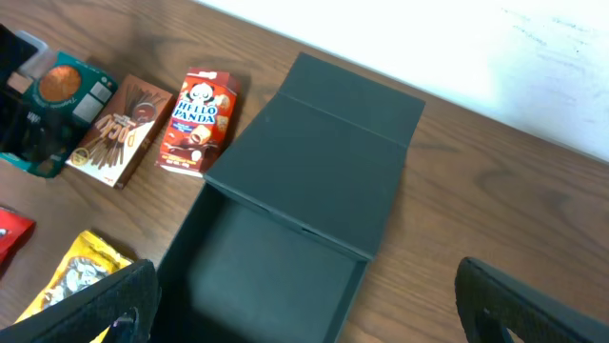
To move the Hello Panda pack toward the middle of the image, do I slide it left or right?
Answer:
right
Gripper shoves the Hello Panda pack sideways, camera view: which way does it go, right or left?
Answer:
left
